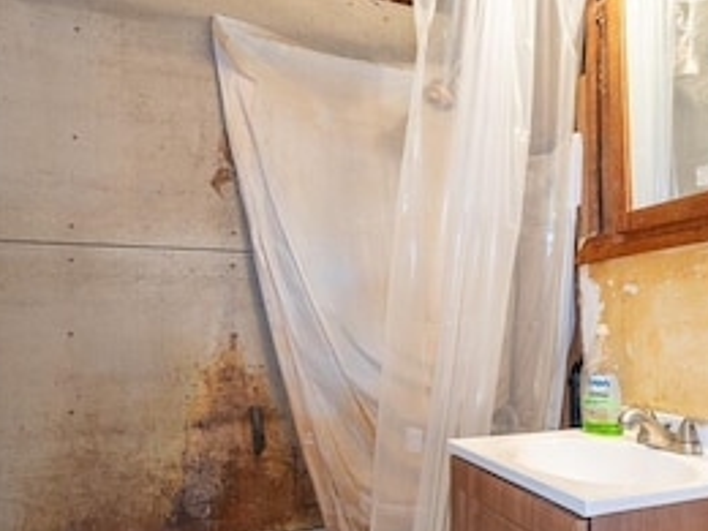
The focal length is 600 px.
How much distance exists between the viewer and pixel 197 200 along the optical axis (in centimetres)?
205

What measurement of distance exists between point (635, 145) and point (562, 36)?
1.18ft

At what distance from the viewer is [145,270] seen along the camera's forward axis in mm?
2008

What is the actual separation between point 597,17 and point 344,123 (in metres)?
0.84

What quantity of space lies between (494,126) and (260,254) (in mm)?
817

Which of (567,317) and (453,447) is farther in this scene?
(567,317)

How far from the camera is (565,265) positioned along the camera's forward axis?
153 centimetres

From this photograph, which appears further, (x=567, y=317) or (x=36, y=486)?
(x=36, y=486)

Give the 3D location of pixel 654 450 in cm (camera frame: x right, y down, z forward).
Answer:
(63, 38, 110)

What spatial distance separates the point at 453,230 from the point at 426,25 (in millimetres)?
501

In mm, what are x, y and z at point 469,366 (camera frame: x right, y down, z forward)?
(303, 252, 1422)

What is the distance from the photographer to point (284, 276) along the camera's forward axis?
6.20 feet

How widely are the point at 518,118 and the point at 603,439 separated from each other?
31.5 inches

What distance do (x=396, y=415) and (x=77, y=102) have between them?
1351 mm

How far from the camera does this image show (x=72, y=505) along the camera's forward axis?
1894 millimetres

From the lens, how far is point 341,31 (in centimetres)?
220

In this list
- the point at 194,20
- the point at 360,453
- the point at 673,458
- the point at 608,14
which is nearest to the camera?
the point at 673,458

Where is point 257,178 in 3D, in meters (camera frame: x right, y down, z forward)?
(-0.25, -0.25, 1.94)

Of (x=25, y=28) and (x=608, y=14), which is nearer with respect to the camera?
(x=608, y=14)

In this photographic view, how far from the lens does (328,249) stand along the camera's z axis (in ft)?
6.31

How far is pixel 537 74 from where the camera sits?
1564 mm

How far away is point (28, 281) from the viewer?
194 centimetres

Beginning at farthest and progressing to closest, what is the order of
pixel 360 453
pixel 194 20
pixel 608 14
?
pixel 194 20 > pixel 360 453 > pixel 608 14
